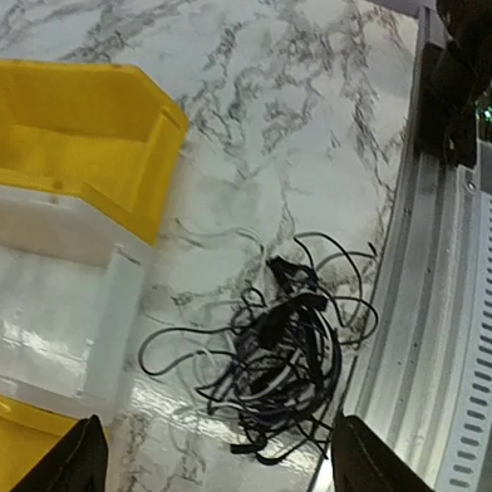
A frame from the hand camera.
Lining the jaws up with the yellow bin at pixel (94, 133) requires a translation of 108 mm to the left and 7 mm up.
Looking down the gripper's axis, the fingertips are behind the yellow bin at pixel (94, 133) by 297 mm.
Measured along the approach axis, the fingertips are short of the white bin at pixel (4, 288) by 178 mm.
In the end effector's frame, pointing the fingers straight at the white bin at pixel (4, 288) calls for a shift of 159 mm to the left and 79 mm down.
